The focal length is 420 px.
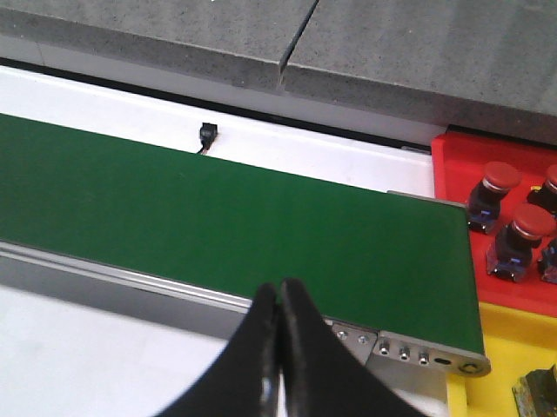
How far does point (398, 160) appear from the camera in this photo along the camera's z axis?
22.06 inches

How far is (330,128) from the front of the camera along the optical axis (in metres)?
0.593

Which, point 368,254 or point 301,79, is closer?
point 368,254

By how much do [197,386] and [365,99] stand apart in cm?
50.0

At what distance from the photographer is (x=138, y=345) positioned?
36.2 cm

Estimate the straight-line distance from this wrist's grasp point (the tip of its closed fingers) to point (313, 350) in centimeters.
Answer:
3.9

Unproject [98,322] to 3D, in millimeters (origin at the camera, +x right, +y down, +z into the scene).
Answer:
(-159, 108, 374)

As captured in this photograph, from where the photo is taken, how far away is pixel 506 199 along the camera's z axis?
51.3cm

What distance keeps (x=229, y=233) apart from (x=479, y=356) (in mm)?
210

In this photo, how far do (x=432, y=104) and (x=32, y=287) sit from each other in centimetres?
46.3

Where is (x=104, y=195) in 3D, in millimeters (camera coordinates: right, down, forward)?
(-160, -4, 387)

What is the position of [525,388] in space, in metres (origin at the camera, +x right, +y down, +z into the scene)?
(0.190, 0.148, 0.334)

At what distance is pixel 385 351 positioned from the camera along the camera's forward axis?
313mm

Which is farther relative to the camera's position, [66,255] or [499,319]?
[499,319]

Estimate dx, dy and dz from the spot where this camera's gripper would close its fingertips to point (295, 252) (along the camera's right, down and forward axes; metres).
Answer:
(0.011, 0.013, 0.239)

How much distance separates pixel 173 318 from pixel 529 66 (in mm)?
538

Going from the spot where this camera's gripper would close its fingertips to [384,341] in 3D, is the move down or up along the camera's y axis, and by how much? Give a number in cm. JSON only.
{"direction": "down", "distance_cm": 7.2}

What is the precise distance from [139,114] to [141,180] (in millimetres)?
219

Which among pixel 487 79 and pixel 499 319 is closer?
pixel 499 319

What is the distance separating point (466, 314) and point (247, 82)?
379mm

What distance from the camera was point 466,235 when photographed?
1.255 ft

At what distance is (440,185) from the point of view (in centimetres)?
48.9

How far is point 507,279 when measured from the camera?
0.427 meters

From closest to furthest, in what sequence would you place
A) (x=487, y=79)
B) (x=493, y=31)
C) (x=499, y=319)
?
(x=499, y=319), (x=487, y=79), (x=493, y=31)

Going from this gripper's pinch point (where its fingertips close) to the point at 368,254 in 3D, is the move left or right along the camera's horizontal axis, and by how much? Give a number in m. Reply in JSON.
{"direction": "right", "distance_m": 0.073}

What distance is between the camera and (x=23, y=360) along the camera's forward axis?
0.345 m

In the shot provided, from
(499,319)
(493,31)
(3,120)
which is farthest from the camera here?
(493,31)
